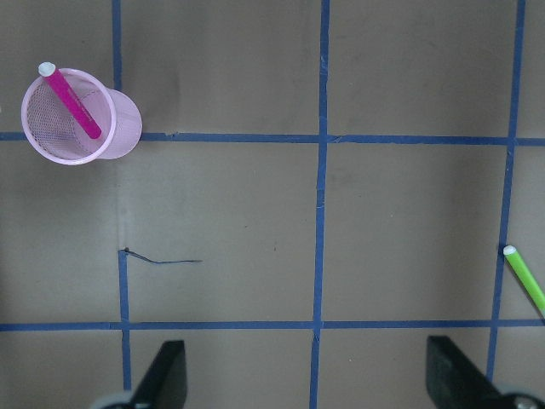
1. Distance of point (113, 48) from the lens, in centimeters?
About 46.2 centimeters
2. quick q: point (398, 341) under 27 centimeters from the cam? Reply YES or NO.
NO
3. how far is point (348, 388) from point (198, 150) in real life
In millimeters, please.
About 369 millimeters
